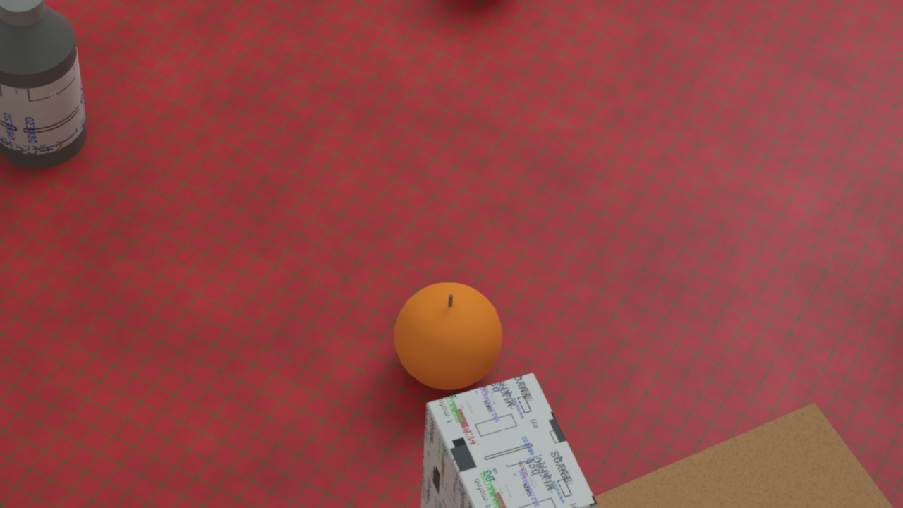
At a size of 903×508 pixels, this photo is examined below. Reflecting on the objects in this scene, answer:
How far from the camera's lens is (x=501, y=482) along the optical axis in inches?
46.72

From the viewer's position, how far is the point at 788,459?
4.477ft

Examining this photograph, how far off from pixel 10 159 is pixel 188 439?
262mm

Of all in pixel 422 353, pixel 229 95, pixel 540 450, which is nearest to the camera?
pixel 540 450

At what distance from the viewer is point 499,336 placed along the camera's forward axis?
140.6 centimetres

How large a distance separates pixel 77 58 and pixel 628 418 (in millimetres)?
434

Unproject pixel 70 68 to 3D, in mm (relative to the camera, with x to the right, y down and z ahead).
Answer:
(-250, -122, 1483)

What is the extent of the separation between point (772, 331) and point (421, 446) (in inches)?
9.72

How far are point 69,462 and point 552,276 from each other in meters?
0.338

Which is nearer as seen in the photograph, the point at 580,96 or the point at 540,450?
the point at 540,450

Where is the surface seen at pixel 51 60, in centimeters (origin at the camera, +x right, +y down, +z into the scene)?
(-25.9, -12.5, 146.3)

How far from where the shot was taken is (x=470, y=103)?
1.585 meters

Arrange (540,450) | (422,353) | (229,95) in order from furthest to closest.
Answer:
1. (229,95)
2. (422,353)
3. (540,450)

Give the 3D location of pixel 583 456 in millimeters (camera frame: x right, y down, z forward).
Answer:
(82, 125, 1400)

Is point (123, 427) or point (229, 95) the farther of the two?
point (229, 95)

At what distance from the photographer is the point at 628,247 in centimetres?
150.8

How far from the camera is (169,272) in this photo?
147.9cm

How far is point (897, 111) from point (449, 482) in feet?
1.786

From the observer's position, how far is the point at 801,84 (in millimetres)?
1609

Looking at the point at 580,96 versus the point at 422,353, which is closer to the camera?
the point at 422,353

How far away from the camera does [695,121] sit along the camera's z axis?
1.582 metres

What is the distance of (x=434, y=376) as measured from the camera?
1394mm

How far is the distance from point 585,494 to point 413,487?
0.218m
